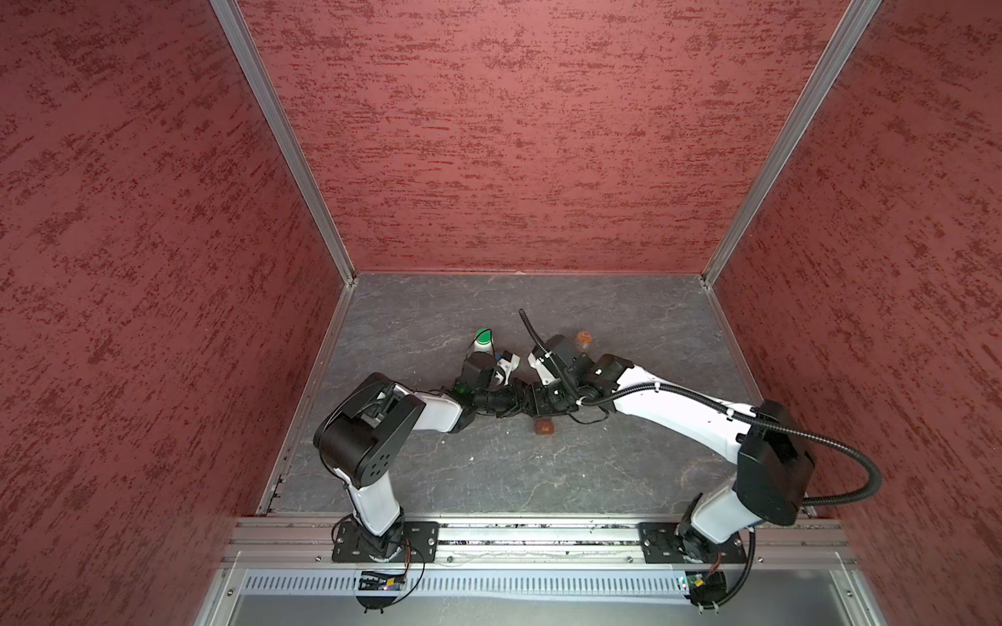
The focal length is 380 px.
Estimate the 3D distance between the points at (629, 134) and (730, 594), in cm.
97.5
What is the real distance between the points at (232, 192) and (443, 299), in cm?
58.0
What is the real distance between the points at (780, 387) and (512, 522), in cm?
73.5
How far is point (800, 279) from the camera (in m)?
0.884
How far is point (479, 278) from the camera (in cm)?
124.1
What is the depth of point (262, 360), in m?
0.853
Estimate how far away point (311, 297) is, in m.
1.062
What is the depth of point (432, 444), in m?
0.893
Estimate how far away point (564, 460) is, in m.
0.867
